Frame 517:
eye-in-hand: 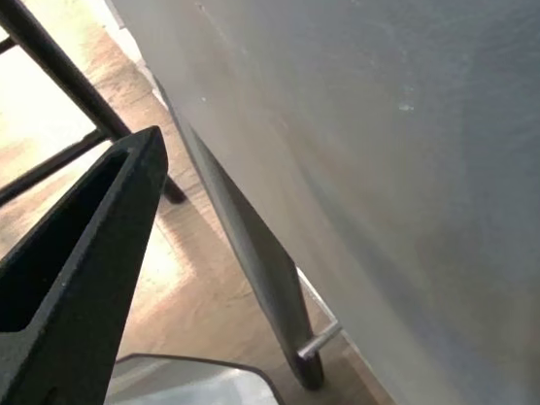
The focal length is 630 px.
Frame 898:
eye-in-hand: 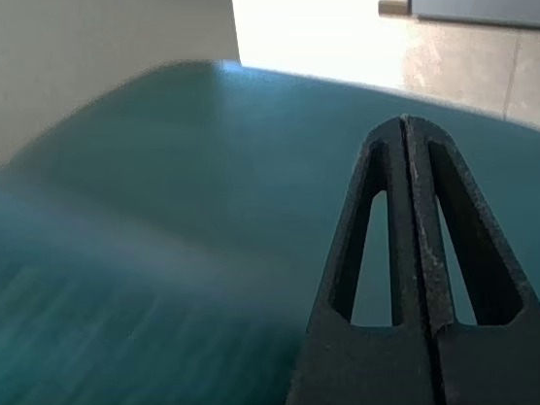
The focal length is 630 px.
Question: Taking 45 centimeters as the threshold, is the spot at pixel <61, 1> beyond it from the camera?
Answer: Yes

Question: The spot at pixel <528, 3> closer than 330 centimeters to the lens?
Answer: Yes

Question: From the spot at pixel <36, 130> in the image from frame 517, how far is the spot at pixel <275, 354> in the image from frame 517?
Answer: About 72 centimeters

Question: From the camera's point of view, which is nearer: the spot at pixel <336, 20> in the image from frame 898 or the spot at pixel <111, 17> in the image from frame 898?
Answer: The spot at pixel <111, 17> in the image from frame 898

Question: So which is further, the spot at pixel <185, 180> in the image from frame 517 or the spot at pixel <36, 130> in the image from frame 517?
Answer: The spot at pixel <36, 130> in the image from frame 517

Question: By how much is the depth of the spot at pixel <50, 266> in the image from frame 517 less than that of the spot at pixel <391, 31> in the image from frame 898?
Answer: 194 centimeters

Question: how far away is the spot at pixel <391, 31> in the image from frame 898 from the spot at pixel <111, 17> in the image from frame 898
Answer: About 138 centimeters

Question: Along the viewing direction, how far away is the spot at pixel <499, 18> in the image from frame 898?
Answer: About 200 centimeters

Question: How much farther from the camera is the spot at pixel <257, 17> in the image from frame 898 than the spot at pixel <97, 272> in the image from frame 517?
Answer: 214 centimeters

